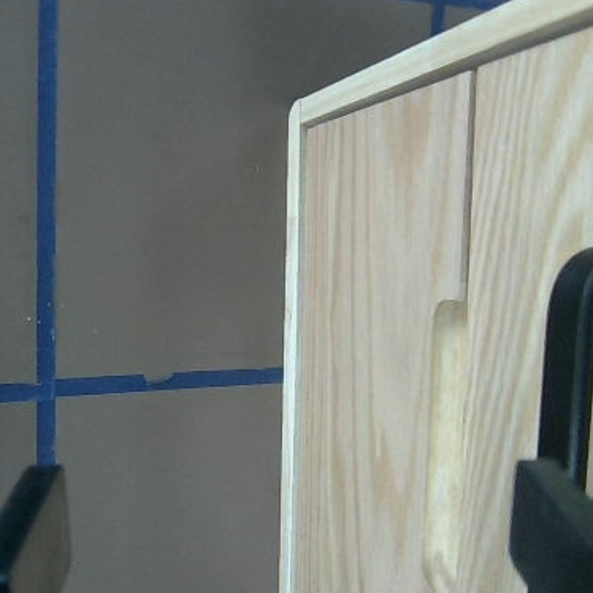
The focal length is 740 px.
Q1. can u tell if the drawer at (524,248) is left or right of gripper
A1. right

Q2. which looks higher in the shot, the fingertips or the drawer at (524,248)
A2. the drawer at (524,248)

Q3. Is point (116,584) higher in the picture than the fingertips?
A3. no

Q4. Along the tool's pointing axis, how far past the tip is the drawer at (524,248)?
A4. approximately 102 mm

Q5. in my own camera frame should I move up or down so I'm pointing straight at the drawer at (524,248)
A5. up

